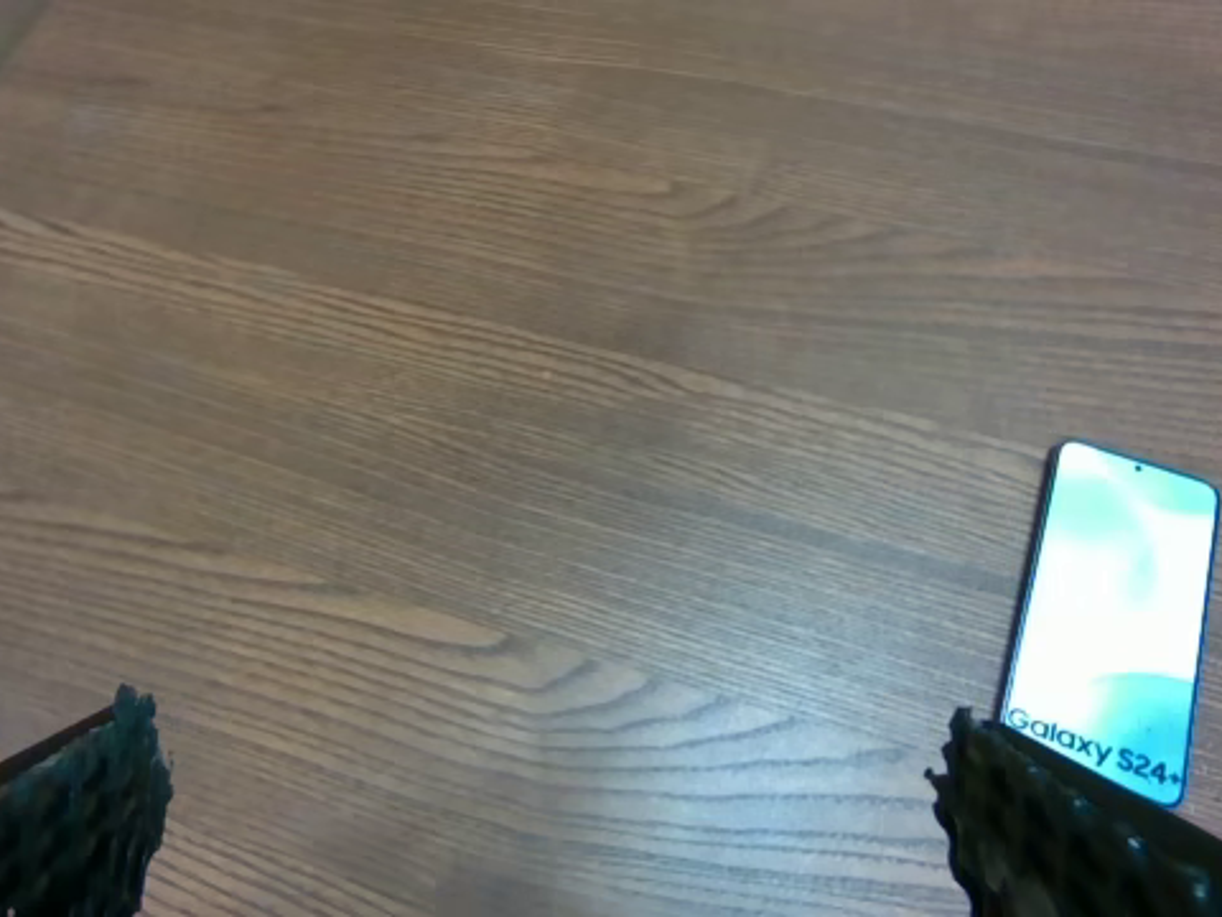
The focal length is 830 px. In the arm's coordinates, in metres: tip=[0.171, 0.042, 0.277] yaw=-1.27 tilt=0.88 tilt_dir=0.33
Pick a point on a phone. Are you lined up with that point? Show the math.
Phone: pixel (1121, 571)
Spot straight below the gripper: (572, 807)
Gap right in the picture ≈ 0.252 m
Gap up in the picture ≈ 0.102 m
Picture right, in the arm's axes = (cos(yaw), sin(yaw)) = (cos(-1.27), sin(-1.27)) = (0.296, -0.955)
Picture up, in the arm's axes = (-sin(yaw), cos(yaw)) = (0.955, 0.296)
Move = gap right · picture right + gap up · picture up = 0.252 · (0.296, -0.955) + 0.102 · (0.955, 0.296) = (0.172, -0.210) m
Target = tip + move = (0.171, 0.042) + (0.172, -0.210) = (0.343, -0.168) m
Distance to move = √(0.172² + (-0.210)²) = 0.271 m
Lined up (within 0.02 m)? 0.271 ≥ 0.02, so no
